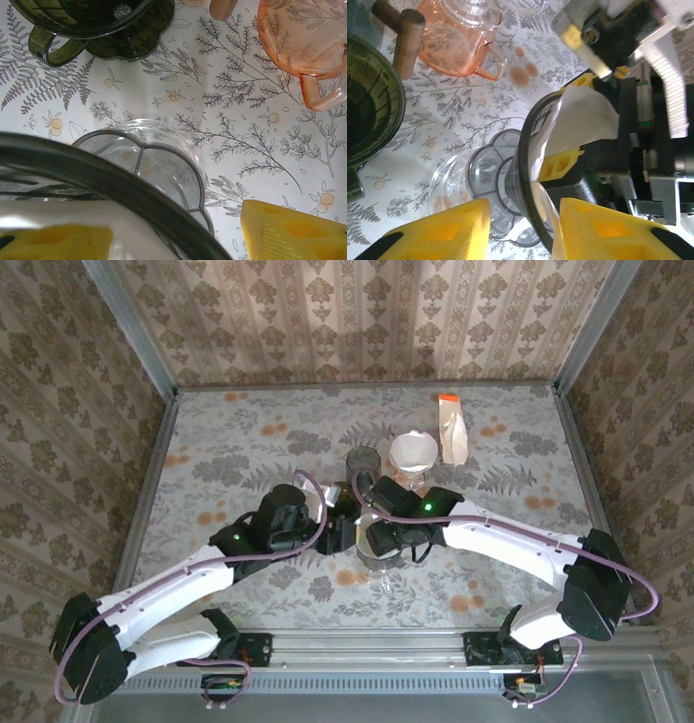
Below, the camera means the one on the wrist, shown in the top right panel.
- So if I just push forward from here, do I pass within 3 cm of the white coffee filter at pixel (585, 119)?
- No
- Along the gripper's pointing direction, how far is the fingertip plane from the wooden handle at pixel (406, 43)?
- I'd say 13.5 cm.
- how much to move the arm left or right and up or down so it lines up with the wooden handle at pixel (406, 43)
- Slide 10.7 cm left and 6.0 cm up.
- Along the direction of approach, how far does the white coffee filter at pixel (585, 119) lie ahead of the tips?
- Still 5.0 cm.
